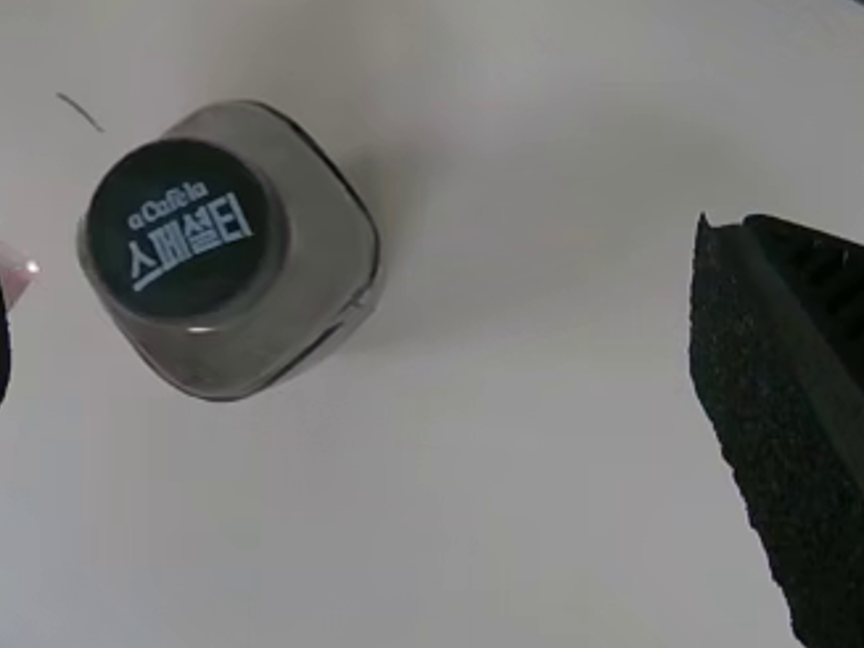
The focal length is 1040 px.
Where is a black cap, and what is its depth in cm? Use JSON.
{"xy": [183, 223], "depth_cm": 21.1}
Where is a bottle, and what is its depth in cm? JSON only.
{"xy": [228, 249], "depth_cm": 21.1}
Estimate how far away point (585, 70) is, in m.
0.382
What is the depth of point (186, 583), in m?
0.359
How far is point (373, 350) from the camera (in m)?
0.369
